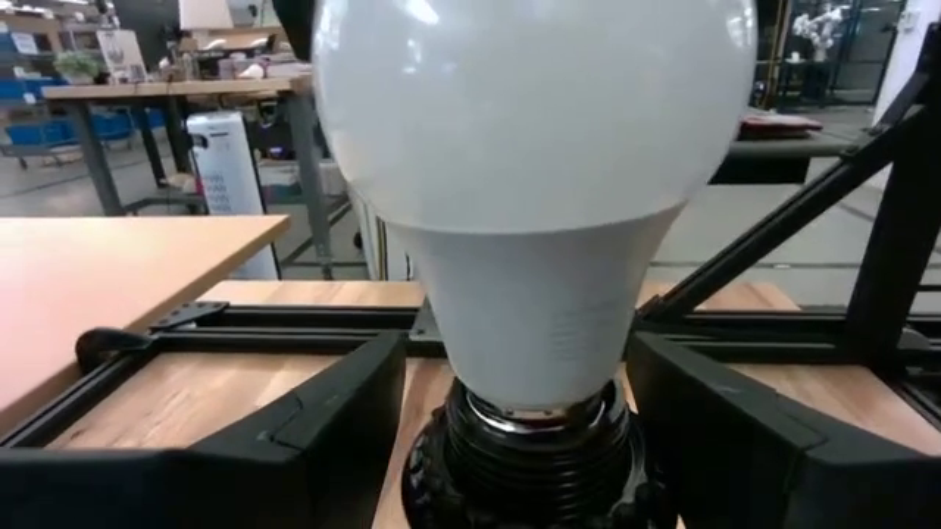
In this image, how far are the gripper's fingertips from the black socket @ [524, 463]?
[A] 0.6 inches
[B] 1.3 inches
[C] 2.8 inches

B

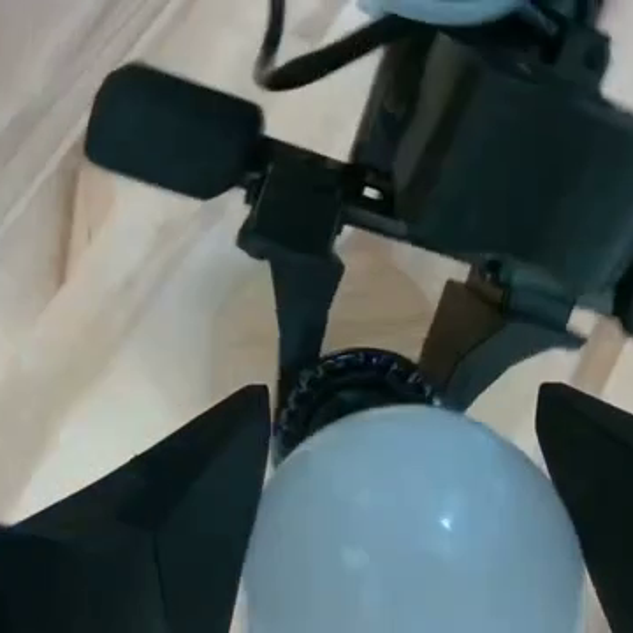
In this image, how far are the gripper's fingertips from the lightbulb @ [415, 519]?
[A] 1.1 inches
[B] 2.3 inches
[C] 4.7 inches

A

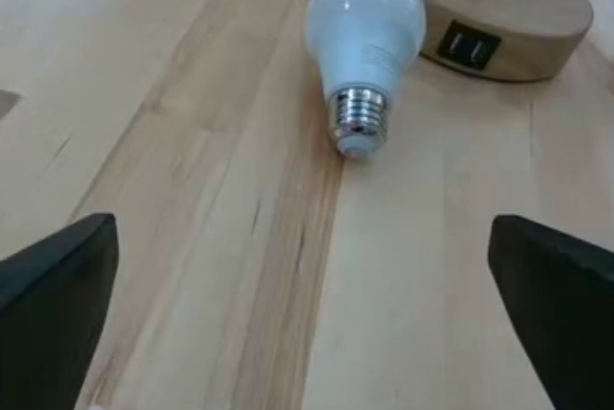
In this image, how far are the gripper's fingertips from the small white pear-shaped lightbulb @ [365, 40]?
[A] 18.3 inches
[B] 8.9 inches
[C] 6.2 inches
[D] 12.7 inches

C

